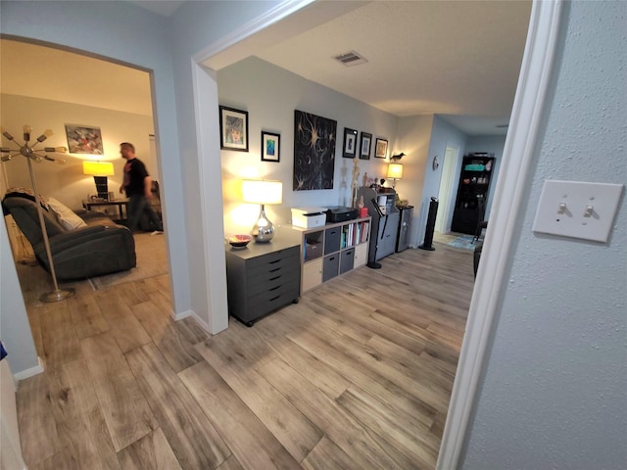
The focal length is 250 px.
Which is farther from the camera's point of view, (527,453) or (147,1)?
(147,1)

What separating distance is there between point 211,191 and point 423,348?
6.39ft

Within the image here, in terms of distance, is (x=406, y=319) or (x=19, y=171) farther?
(x=19, y=171)

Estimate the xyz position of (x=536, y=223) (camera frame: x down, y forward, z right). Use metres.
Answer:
(-0.03, 0.56, 0.50)

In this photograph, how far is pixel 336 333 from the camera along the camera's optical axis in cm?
205

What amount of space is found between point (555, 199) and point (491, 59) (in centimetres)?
226

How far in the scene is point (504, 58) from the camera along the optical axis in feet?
6.67

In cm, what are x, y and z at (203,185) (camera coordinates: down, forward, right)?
(-33, 168, -74)

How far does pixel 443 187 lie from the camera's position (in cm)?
570

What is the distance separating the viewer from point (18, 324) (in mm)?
1441

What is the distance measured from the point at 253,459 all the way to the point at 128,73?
12.1ft

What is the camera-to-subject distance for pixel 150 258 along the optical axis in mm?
3498

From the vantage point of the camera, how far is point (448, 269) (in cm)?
358

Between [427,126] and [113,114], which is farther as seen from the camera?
[113,114]

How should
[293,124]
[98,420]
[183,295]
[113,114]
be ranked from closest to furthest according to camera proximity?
[98,420] → [183,295] → [293,124] → [113,114]

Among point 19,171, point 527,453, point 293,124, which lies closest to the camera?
point 527,453

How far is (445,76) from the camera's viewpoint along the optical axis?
2473 mm

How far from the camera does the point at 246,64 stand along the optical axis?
2191mm

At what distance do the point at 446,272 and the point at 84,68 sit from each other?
4.88 metres

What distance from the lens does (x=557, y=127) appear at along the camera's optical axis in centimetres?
52

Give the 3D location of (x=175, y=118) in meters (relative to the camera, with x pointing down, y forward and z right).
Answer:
(-0.83, 1.80, -0.98)

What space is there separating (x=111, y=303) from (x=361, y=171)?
11.2ft

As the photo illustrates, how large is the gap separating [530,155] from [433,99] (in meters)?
3.26
